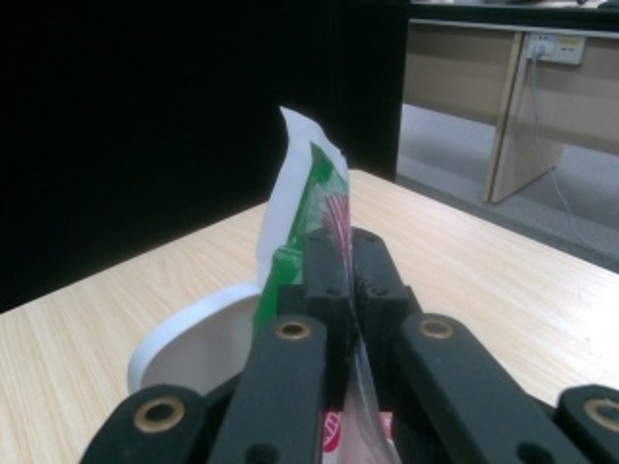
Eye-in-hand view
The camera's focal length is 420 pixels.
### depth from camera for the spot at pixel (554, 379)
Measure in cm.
33.8 cm

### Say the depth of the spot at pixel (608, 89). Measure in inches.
55.4 in

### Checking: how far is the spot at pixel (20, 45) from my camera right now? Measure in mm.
554 mm

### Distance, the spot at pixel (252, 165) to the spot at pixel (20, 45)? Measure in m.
0.461 m

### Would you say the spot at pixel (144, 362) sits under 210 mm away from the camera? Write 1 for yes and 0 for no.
1

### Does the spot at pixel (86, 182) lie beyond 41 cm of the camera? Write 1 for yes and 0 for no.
1

